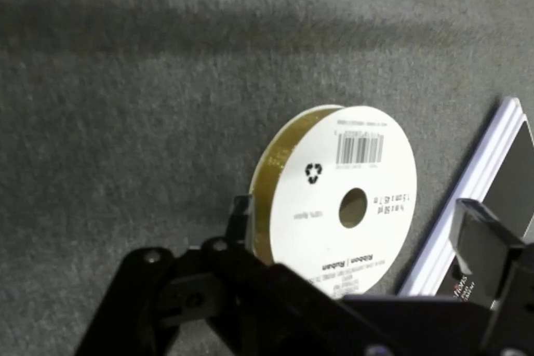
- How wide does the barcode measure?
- 1.6 cm
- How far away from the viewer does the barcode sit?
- 18.4 cm
